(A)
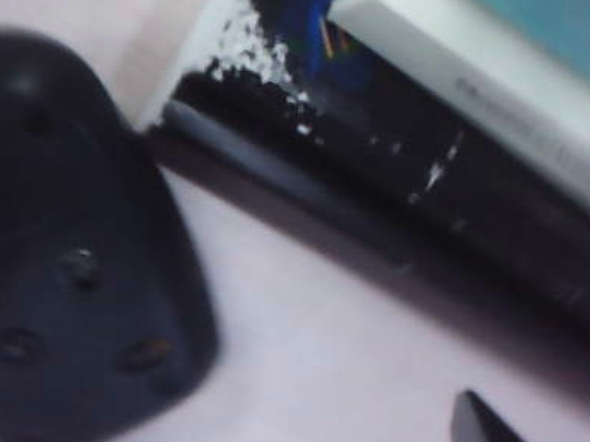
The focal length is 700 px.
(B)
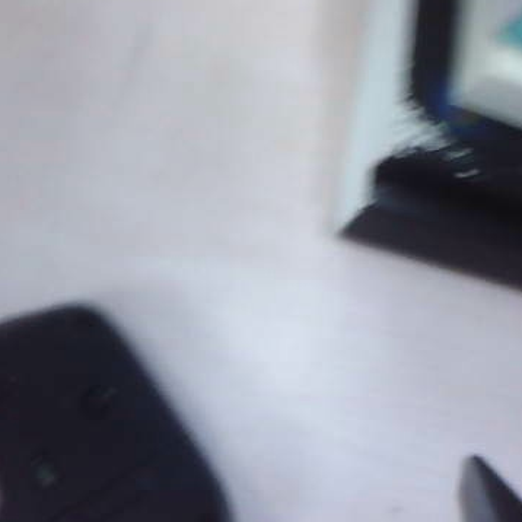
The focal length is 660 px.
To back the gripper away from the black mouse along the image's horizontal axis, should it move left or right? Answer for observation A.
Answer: Right
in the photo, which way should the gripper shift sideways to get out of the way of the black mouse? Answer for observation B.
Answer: Right
